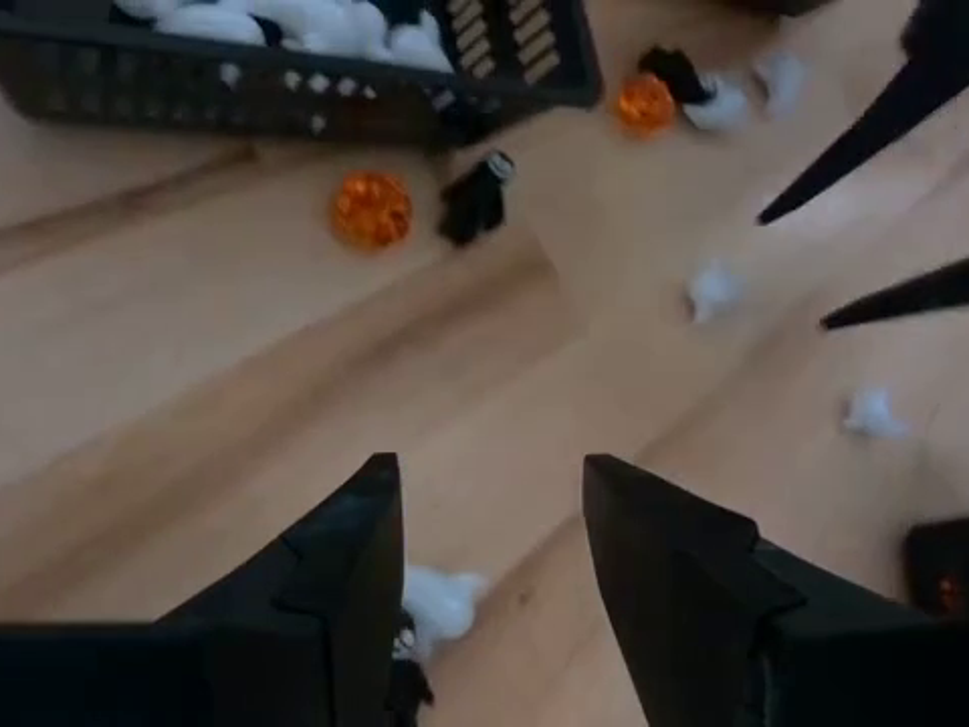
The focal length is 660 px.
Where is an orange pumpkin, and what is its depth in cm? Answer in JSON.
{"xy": [370, 202], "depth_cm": 19.3}
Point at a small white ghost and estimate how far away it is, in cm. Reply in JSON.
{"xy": [715, 289], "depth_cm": 26.2}
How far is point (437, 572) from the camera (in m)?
0.186
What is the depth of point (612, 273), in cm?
24.3
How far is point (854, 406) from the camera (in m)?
0.290
